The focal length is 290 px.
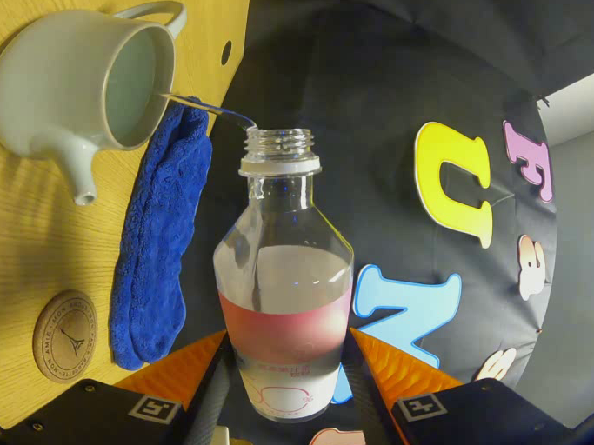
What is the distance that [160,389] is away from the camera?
0.256ft

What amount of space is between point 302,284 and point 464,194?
2.312ft

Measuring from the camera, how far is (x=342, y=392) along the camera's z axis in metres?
0.487

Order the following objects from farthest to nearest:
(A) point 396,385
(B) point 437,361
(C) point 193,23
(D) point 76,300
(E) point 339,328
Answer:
(B) point 437,361 > (C) point 193,23 > (D) point 76,300 > (E) point 339,328 > (A) point 396,385

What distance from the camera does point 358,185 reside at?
56.6 centimetres

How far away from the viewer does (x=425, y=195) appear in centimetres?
59.1

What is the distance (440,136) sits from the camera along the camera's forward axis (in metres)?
0.622

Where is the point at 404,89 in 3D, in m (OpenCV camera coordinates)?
(0.290, -0.397, 0.619)

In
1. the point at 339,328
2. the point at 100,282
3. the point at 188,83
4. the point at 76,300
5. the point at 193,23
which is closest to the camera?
the point at 339,328

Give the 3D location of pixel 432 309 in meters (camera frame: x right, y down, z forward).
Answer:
(0.317, 0.233, 0.566)

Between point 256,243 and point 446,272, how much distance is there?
629 millimetres

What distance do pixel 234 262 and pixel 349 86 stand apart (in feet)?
2.087

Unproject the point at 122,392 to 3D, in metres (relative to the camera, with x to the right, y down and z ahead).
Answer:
(-0.059, 0.068, 0.064)

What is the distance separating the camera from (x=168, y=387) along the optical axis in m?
0.081

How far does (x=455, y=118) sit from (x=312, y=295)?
0.796 metres

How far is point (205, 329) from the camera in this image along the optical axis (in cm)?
46.1

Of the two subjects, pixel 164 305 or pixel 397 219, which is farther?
pixel 397 219

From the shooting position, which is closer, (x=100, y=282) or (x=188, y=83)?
(x=100, y=282)

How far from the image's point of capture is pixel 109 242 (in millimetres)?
207

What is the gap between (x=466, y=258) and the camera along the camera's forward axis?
0.611 meters

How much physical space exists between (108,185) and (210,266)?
12.65 inches

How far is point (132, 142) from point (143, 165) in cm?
17.4

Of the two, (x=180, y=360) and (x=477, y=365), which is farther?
(x=477, y=365)
